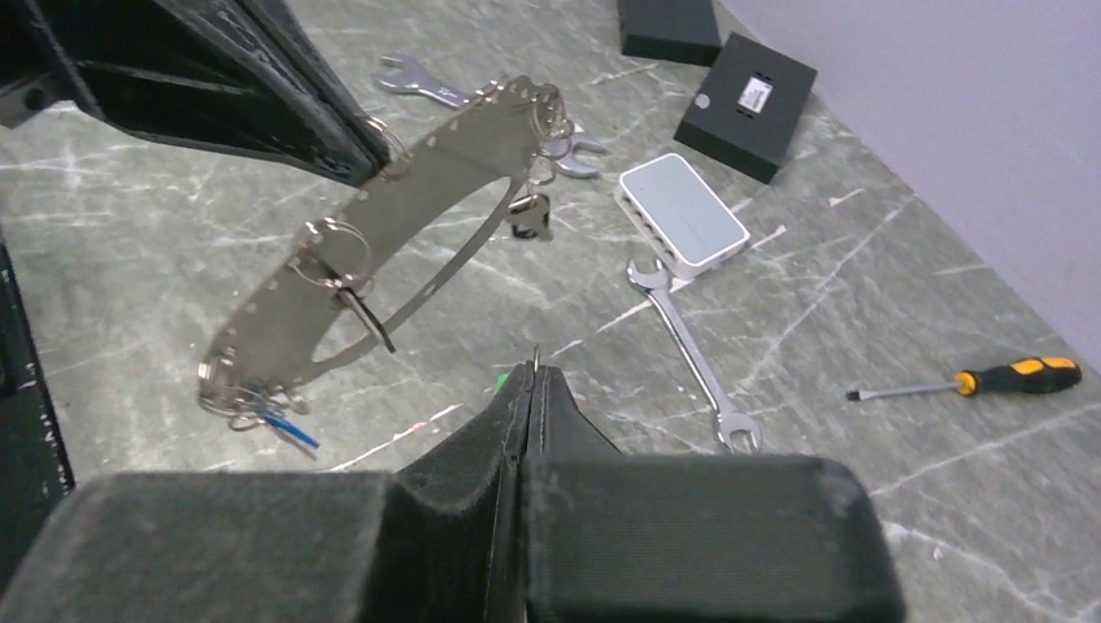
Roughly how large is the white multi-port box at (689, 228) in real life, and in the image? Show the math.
True span ≈ 10.9 cm
Edge pixels: (636, 166), (719, 262)
Span in pixels = √((719 - 636)² + (262 - 166)²) = 127 px
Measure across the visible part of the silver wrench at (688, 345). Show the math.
True span ≈ 14.0 cm
Edge pixels: (645, 273), (739, 431)
Span in pixels = √((739 - 645)² + (431 - 273)²) = 184 px
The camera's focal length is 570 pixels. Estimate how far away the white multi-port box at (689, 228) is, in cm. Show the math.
Distance = focal length × true span / span in pixels = 570 × 10.9 / 127 = 48.9 cm
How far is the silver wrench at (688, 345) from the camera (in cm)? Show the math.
Distance = focal length × true span / span in pixels = 570 × 14.0 / 184 = 43.4 cm
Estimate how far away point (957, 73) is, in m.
0.488
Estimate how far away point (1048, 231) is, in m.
0.479
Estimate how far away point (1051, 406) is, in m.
0.462
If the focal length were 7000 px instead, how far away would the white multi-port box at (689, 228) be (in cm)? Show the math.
Distance = focal length × true span / span in pixels = 7000 × 10.9 / 127 = 600.8 cm
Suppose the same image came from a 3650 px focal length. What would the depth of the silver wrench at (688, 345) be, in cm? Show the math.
Distance = focal length × true span / span in pixels = 3650 × 14.0 / 184 = 277.7 cm
